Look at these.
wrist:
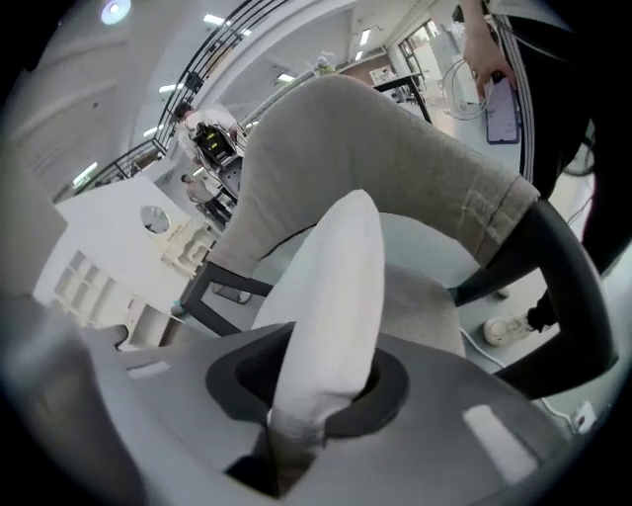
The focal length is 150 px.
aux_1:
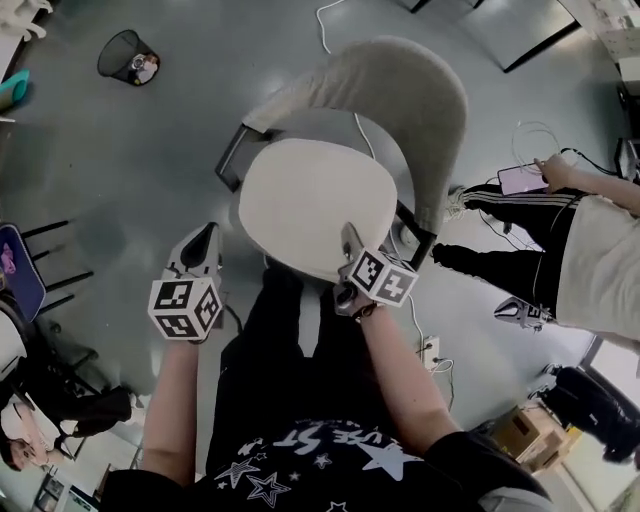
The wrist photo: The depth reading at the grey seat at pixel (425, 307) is 194mm.
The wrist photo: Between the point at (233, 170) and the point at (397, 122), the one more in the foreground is the point at (397, 122).
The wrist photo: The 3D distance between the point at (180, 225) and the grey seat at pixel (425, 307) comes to 3270mm.
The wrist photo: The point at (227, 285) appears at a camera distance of 315mm.
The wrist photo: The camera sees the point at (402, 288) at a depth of 235mm.
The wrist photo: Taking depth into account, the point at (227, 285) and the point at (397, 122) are 422mm apart.
